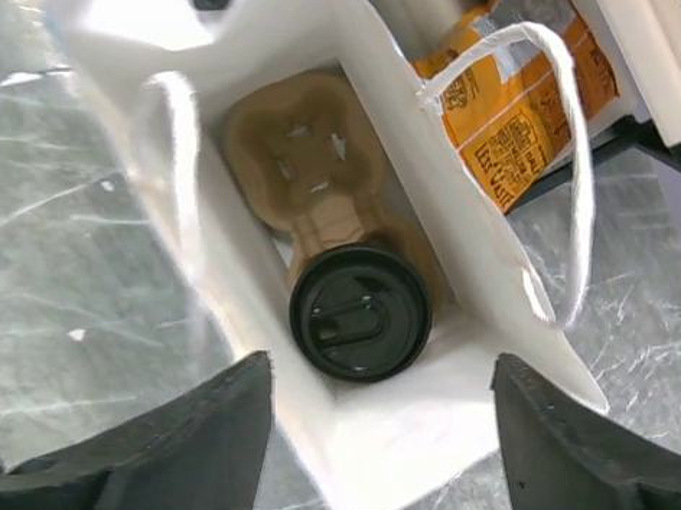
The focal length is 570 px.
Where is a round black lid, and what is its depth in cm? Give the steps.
Position in the image: (358, 304)
Endpoints: (290, 312), (430, 312)
Apparent span = 430 − 290 = 140 px
Actual span ≈ 8.4 cm
Depth = focal length × actual span / apparent span = 570 × 8.4 / 140 = 34.2 cm
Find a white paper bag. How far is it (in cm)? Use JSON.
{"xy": [230, 59], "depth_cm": 25.4}
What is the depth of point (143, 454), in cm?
8.1
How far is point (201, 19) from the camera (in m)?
0.216
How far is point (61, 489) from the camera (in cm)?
6.1
